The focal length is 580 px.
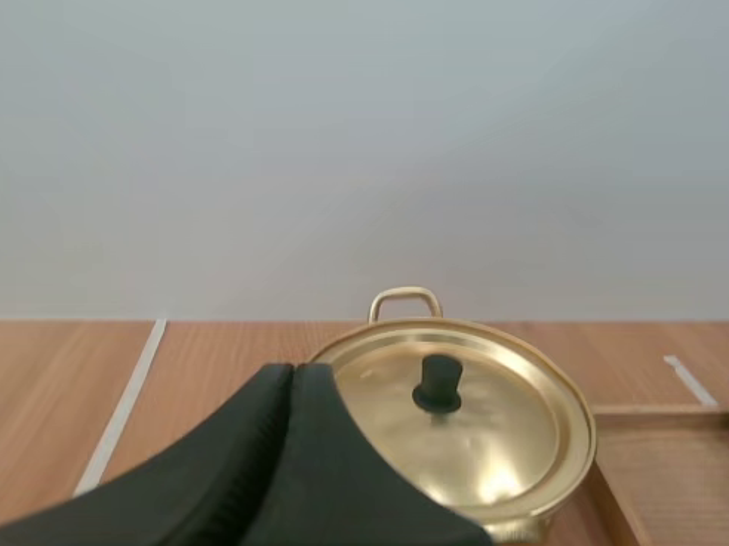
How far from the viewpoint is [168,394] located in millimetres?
436

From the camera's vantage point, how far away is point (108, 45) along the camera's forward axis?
0.410 metres

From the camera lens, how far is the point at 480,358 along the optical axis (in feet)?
1.217

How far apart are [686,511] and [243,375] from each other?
12.35 inches

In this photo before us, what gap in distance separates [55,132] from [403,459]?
1.190ft

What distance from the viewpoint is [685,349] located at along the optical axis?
1.681 ft

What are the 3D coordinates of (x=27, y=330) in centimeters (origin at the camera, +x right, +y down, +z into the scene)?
(-29.7, 5.1, 50.3)

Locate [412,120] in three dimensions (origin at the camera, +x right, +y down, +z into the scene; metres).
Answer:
(0.038, -0.121, 0.450)

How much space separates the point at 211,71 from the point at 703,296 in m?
0.483

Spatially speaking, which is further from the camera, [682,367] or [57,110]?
[682,367]

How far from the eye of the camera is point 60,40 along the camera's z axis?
407 millimetres

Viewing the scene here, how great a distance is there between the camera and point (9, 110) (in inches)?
16.90

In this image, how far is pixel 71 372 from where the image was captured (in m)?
0.454

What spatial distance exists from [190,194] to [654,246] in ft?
1.336

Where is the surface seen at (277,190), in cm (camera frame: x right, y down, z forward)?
(-7.2, -6.9, 47.3)

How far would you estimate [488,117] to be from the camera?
45.2 centimetres

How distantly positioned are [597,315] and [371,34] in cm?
33.3

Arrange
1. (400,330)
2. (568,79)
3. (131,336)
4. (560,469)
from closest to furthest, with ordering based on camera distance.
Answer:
(560,469) < (400,330) < (568,79) < (131,336)

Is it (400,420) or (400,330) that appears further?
(400,330)

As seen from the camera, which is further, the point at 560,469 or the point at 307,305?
the point at 307,305

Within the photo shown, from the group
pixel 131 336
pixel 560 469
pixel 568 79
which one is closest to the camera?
pixel 560 469

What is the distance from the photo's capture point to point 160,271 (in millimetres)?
503

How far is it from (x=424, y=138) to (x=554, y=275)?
180 millimetres
